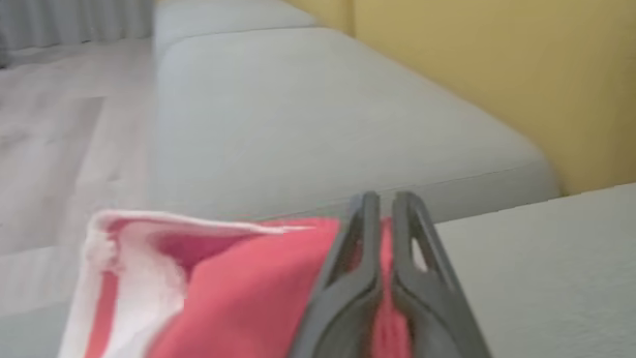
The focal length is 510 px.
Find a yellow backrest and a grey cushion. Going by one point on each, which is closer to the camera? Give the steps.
Yellow backrest: at (586, 10), depth ≈ 70.2 cm
Grey cushion: at (302, 122), depth ≈ 77.6 cm
Depths: 70.2 < 77.6
Answer: yellow backrest
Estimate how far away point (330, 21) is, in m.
1.816
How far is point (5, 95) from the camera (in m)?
2.209
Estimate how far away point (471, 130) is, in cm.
77.4
